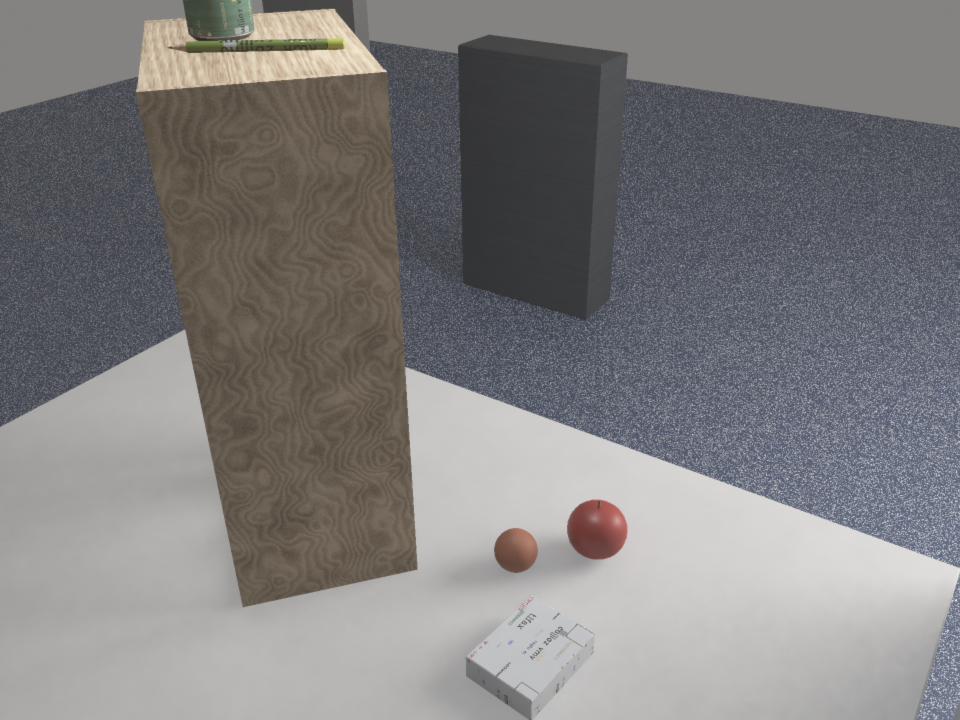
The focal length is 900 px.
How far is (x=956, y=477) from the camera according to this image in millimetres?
2194

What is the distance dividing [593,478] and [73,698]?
1.813 feet

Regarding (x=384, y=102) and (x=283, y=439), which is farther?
(x=283, y=439)

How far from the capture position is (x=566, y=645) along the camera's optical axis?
77.2 cm

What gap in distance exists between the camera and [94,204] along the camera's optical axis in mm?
3773

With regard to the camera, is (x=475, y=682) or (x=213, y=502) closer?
(x=475, y=682)

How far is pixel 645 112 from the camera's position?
4837mm

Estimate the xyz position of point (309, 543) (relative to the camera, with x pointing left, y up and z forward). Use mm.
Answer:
(158, -170, 831)

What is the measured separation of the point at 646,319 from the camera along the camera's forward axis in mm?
2884

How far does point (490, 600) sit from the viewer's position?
0.85m

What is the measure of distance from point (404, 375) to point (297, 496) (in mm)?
150

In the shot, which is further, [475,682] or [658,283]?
[658,283]

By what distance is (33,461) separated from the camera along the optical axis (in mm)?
1041

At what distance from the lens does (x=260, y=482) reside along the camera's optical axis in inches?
30.75

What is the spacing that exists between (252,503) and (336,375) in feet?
0.47

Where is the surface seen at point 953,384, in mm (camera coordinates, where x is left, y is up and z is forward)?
(-1342, -69, 2546)

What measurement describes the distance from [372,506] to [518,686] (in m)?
0.21
